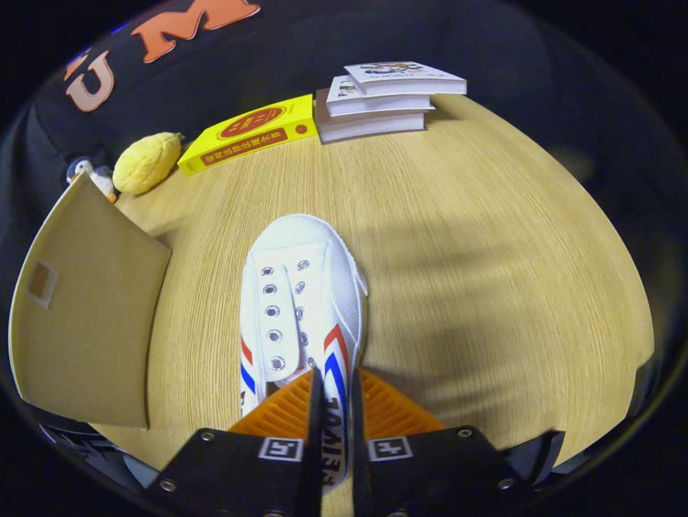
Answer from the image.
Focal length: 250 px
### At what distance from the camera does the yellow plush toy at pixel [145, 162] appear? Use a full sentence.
Seen from the camera, the yellow plush toy at pixel [145, 162] lies at a depth of 354 millimeters.

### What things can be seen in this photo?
A shoe, books, a yellow plush-like object, a small penguin-like toy, a beige panel, a table and a gripper.

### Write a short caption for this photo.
A gripper reaches over a white shoe on a wooden table with books behind it.

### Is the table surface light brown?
Yes, it is.

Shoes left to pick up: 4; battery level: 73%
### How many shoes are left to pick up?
4 shoes

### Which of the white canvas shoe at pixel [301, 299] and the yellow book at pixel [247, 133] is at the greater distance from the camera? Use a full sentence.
Measured from the camera, the farther of the white canvas shoe at pixel [301, 299] and the yellow book at pixel [247, 133] is the yellow book.

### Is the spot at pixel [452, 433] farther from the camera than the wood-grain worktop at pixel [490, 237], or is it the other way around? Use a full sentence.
Of the two, the spot at pixel [452, 433] and the wood-grain worktop at pixel [490, 237], the farther is the wood-grain worktop at pixel [490, 237].

